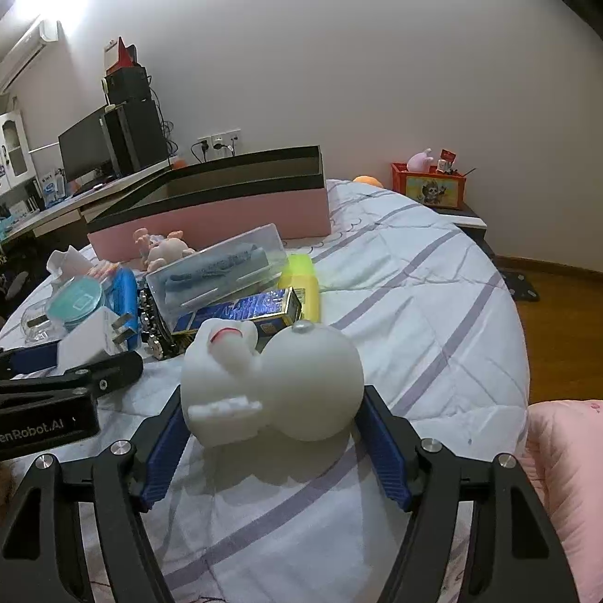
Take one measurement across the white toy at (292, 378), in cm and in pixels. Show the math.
Actual size ≈ 6.4 cm
Edges: (180, 385), (363, 374)
Size in pixels = √((363 - 180)² + (385 - 374)²) = 183 px
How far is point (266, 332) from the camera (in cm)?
14.9
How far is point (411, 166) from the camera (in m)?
1.026
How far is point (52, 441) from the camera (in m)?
0.076
